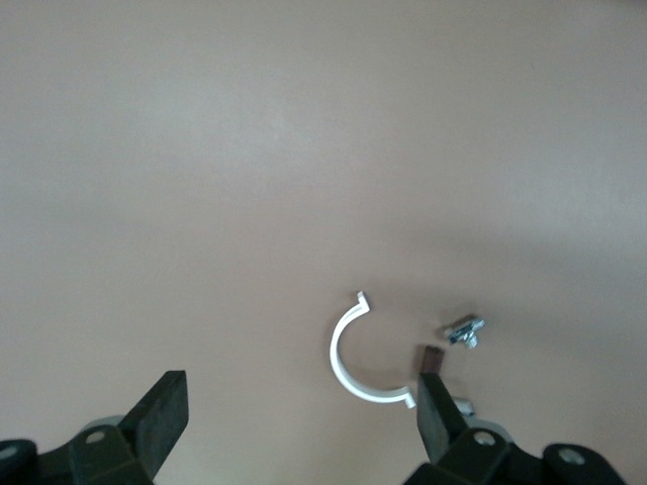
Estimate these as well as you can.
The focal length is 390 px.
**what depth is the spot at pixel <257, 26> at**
roughly 56.4cm

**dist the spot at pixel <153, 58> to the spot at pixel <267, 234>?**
roughly 31.5cm

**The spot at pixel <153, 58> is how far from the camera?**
roughly 58.4cm

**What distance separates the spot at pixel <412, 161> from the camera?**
roughly 57.5cm

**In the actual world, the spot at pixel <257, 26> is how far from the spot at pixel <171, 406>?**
roughly 57.1cm

